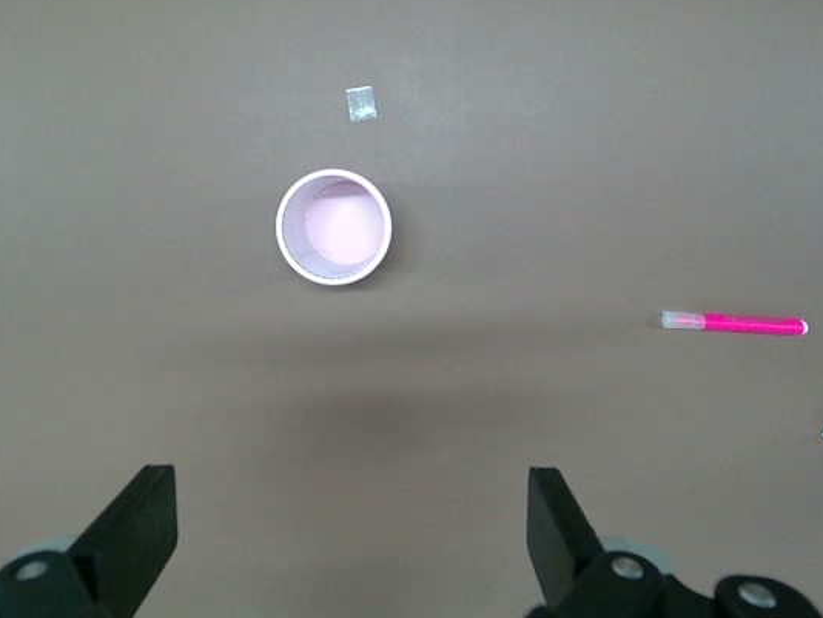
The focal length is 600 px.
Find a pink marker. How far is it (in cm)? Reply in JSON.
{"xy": [675, 321], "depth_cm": 55.4}
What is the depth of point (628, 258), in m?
0.552
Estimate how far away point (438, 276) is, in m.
0.559
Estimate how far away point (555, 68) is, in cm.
53.7
